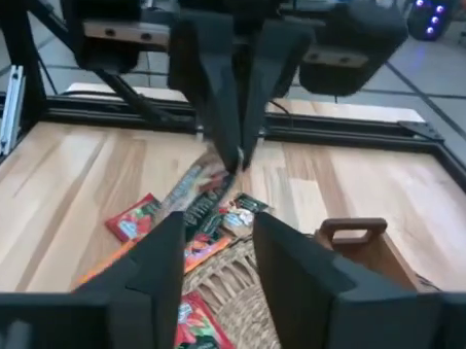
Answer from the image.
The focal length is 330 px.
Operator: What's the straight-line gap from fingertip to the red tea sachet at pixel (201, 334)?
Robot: That's about 24.7cm.
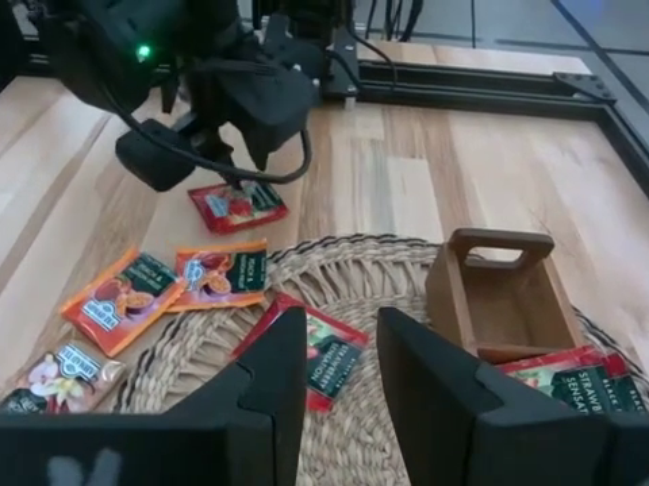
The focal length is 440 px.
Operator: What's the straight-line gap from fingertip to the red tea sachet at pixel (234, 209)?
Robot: That's about 29.7cm.
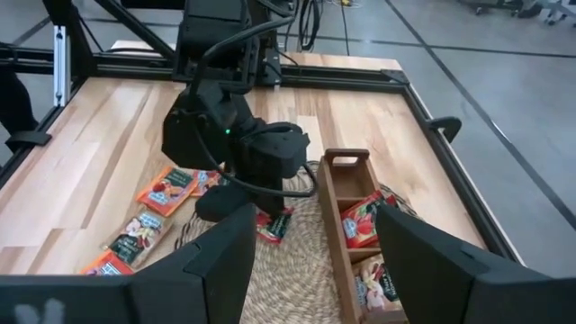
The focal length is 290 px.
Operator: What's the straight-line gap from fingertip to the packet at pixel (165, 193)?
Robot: That's about 38.7cm.
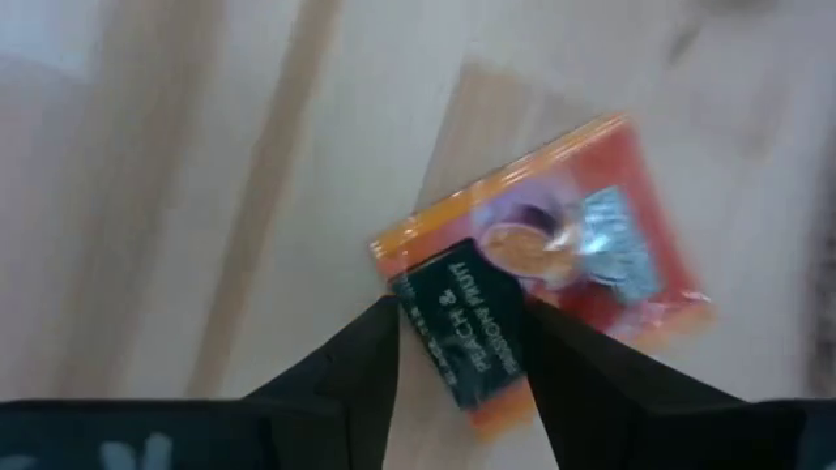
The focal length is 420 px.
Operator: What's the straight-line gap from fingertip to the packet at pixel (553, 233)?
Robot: That's about 3.4cm.
